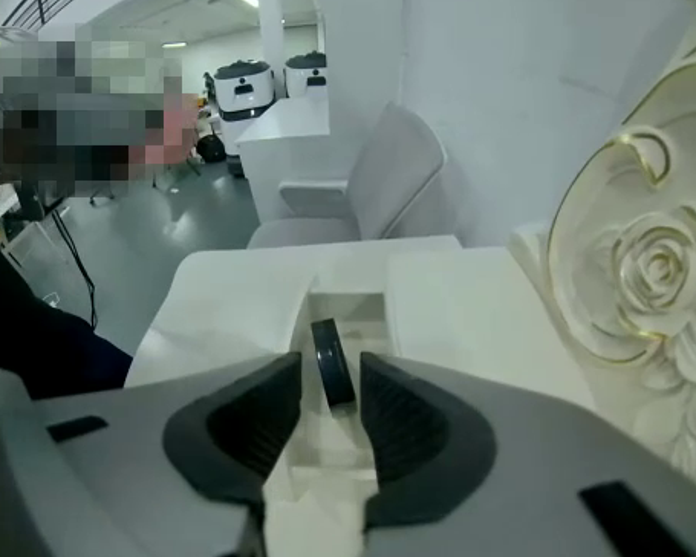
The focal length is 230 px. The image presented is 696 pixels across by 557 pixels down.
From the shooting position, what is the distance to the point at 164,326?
24.6cm

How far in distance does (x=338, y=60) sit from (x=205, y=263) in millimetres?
714

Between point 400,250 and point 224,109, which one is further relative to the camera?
point 224,109

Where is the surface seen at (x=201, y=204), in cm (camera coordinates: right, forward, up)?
(-127.6, 170.3, 61.6)

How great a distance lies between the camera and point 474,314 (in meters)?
0.18

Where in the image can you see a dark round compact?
(329, 358)

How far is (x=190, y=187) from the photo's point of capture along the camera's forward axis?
6.128 feet

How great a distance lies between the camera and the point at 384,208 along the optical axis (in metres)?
0.51

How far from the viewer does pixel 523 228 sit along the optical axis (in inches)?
7.41

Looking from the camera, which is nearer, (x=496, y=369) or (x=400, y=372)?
(x=400, y=372)

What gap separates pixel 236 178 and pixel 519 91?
90.14 inches

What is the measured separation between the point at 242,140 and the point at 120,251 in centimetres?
161.4

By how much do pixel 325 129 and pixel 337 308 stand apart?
2.663 ft

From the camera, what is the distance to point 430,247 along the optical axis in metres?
0.35

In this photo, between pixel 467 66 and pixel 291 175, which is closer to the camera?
pixel 467 66

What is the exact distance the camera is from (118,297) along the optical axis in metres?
1.13

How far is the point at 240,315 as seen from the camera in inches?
10.15

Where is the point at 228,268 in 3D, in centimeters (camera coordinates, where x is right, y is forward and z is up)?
(-17.2, 30.9, 1.1)
